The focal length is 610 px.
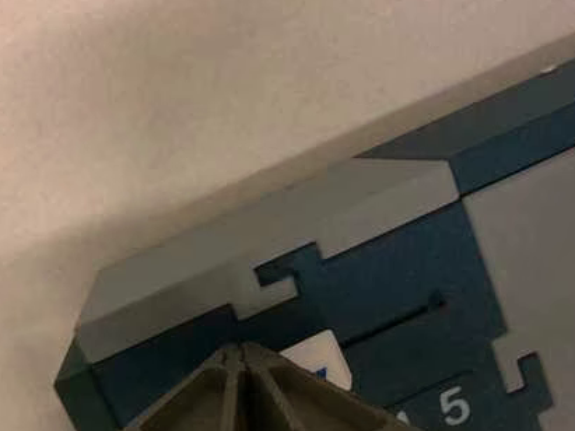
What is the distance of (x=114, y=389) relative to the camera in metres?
0.139

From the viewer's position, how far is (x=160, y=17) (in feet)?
0.713

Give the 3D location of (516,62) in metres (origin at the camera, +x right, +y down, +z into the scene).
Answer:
(0.085, -0.057, 0.248)

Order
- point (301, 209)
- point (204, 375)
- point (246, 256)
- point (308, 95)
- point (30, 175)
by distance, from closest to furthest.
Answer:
point (204, 375), point (246, 256), point (301, 209), point (30, 175), point (308, 95)

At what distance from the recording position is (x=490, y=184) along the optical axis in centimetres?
15.6

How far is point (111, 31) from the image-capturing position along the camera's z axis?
0.214 m

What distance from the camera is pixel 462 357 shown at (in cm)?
15.9

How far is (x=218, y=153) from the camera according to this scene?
0.226 m

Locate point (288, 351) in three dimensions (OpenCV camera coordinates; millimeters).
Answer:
(0, 33, 148)

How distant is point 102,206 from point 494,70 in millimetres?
156

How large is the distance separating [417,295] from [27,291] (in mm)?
142

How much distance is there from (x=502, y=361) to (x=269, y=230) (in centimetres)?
6.9

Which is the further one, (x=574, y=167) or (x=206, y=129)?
(x=206, y=129)

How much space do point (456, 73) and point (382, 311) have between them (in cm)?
12.5

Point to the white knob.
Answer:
[318,356]

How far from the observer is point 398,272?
6.02 inches

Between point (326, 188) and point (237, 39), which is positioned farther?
point (237, 39)

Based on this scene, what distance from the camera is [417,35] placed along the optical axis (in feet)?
0.783
